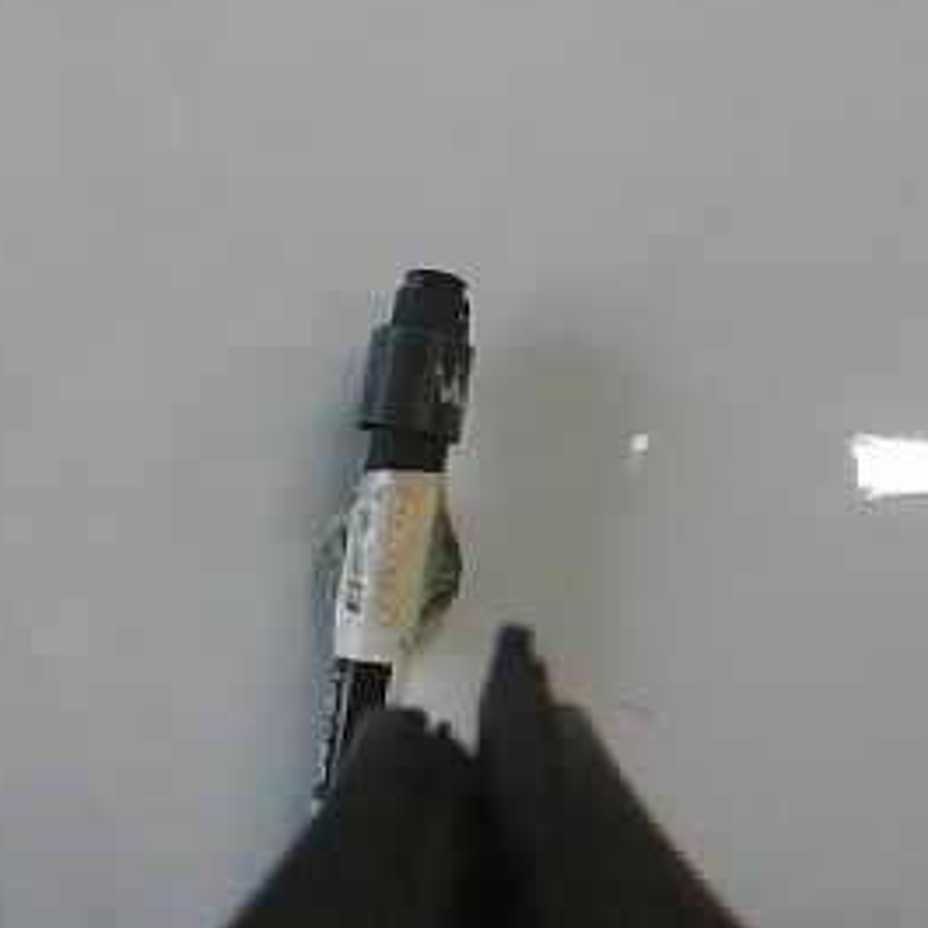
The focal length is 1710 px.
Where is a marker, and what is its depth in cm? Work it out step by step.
Pixel: (421, 348)
Edge pixels: (348, 532), (431, 546)
Apparent size = √((431 − 348)² + (546 − 532)²) = 84 px
True size ≈ 1.7 cm
Depth = focal length × true size ÷ apparent size = 1710 × 1.7 ÷ 84 = 34.6 cm
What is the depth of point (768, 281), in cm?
37.6
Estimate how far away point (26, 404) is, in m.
0.38
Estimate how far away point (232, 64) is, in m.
0.39
